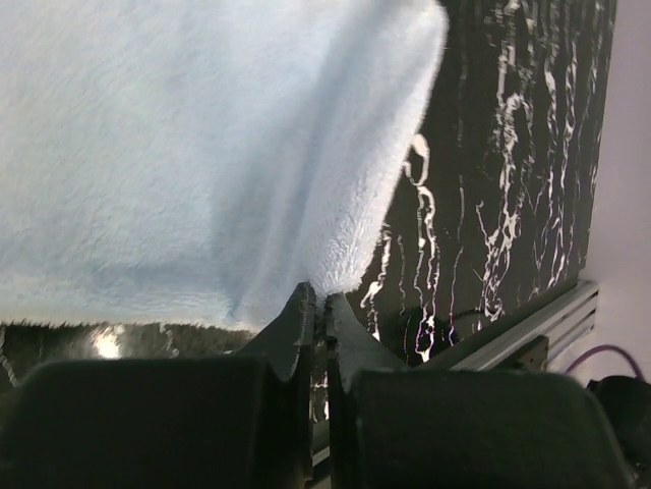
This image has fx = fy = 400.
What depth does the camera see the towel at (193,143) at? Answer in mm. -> Roughly 165 millimetres
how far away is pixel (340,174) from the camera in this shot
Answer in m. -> Roughly 0.160 metres
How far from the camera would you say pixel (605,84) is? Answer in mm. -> Roughly 501 millimetres
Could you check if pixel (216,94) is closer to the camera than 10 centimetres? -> No
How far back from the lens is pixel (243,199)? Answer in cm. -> Roughly 17.7 centimetres
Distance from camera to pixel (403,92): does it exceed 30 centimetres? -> No
